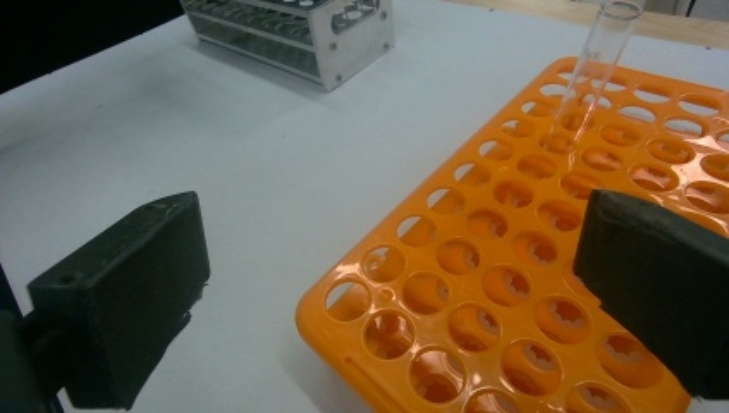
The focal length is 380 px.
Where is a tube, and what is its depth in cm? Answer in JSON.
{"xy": [575, 117], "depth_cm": 18.8}
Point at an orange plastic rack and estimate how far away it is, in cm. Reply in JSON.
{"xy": [454, 319], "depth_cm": 14.2}
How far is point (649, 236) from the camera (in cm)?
6.8
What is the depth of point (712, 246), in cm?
6.1
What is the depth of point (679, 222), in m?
0.07
